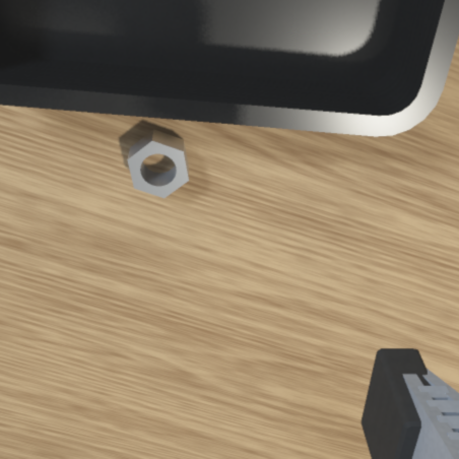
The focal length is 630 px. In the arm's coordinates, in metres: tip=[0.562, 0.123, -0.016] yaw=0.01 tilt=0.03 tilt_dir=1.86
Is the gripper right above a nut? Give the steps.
Nut: at (151, 178)
Going straight down, the gripper lands at: (184, 164)
Gap right in the picture ≈ -0.010 m
Gap up in the picture ≈ -0.006 m
Picture right, in the arm's axes = (cos(yaw), sin(yaw)) = (cos(0.01), sin(0.01)) = (1.000, 0.010)
Picture up, in the arm's axes = (-sin(yaw), cos(yaw)) = (-0.010, 1.000)
Move = gap right × picture right + gap up × picture up = -0.010 × (1.000, 0.010) + (-0.006) × (-0.010, 1.000) = (-0.010, -0.006) m
New position = tip + move = (0.562, 0.123) + (-0.010, -0.006) = (0.552, 0.117) m
Length of the move = √((-0.010)² + (-0.006)²) = 0.012 m
Lined up (within 0.02 m)? 0.012 < 0.02, so yes
